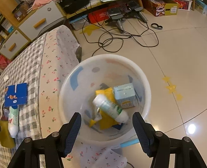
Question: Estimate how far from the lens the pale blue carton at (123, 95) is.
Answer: 23.4 cm

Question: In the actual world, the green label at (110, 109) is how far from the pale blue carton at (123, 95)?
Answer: 5.7 cm

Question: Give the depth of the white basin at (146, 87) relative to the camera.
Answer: 16.6 cm

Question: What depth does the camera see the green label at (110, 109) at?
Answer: 25.9 cm

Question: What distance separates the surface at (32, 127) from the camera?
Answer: 19.6 cm

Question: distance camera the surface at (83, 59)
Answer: 65.7 cm

